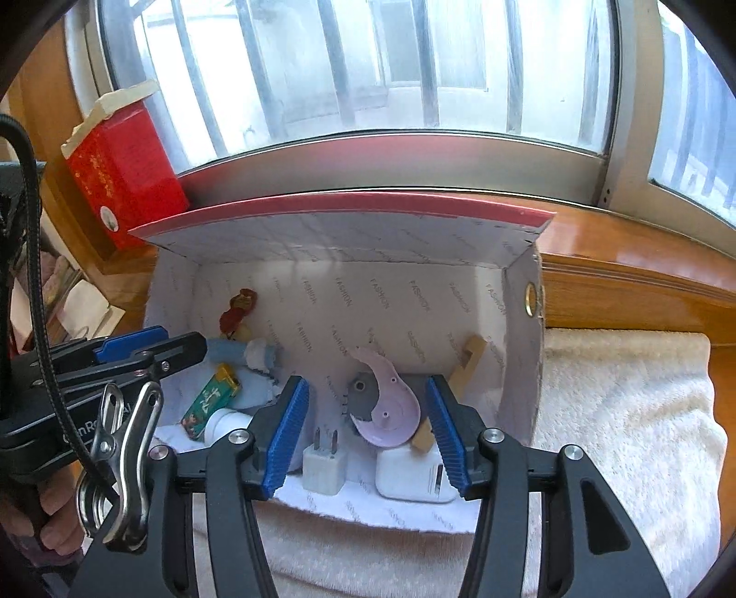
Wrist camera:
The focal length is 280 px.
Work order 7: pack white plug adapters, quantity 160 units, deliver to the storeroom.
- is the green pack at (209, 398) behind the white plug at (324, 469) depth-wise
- yes
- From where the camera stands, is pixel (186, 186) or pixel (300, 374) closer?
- pixel (300, 374)
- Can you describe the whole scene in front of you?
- An open box with a white printed lining sits on a pale towel in front of a window with bars behind it. Inside it are assorted small items, including a white plug, a green and yellow pack and a pinkish rounded piece with a curved tail. A red box stands to the left on the wooden window ledge.
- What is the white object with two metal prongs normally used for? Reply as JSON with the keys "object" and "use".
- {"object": "white plug adapter", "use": "plugging into a wall socket to power or charge a device"}
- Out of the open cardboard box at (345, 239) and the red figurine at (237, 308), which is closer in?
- the open cardboard box
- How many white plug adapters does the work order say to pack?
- 160 units
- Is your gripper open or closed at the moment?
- It is open.
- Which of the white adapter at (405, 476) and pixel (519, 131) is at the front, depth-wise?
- the white adapter at (405, 476)
